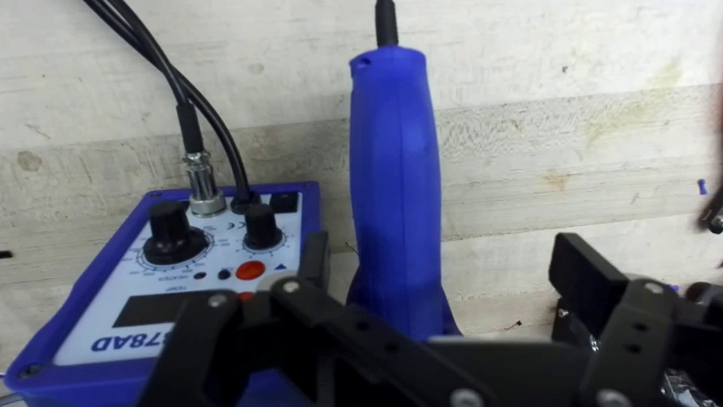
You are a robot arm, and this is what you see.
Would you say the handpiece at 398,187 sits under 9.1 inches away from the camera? yes
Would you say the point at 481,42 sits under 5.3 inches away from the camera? no
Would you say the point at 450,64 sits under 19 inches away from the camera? yes
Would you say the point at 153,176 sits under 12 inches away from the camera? yes
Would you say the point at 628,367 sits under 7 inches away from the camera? yes
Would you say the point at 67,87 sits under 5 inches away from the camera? no
